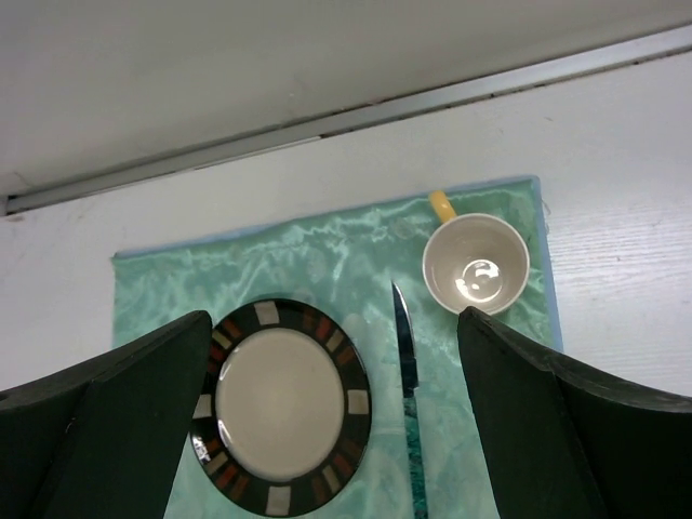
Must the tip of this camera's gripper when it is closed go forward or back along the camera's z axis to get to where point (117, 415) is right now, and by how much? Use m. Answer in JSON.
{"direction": "back", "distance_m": 0.060}

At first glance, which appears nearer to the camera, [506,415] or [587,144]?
[506,415]

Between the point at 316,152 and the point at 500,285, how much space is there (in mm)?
267

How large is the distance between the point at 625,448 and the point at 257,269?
46.1cm

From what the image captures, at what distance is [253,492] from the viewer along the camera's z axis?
0.445 m

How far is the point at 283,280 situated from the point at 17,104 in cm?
35.8

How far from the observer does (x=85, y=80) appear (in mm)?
442

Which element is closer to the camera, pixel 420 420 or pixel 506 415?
pixel 506 415

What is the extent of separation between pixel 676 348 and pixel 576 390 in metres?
0.369

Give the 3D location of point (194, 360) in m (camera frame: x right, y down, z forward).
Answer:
(-0.048, 0.030, 0.132)

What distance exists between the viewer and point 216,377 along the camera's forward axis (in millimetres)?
492

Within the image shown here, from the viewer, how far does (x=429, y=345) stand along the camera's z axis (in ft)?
1.390

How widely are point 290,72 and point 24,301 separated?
550 millimetres

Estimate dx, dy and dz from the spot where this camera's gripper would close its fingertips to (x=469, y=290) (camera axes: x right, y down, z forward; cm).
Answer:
(11.8, 0.6, 24.6)

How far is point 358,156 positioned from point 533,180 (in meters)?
0.191

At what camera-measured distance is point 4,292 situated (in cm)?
67.4

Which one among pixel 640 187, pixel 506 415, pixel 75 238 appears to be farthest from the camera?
pixel 75 238

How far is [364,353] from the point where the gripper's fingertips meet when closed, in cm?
30.6

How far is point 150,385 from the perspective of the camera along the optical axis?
104 millimetres

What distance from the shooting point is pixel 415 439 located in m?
0.412

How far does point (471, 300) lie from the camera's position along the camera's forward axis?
0.384 m

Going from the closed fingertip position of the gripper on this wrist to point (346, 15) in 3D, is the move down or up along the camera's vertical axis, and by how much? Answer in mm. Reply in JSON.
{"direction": "up", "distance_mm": 240}

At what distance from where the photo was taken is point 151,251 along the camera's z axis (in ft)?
1.881

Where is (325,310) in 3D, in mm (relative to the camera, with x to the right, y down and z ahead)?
(-24, 52, 465)

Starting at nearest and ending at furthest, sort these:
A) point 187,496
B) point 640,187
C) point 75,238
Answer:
point 640,187 → point 187,496 → point 75,238

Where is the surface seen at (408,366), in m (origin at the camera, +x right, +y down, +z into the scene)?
(0.060, 0.103, 0.428)

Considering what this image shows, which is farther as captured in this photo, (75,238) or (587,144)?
(75,238)
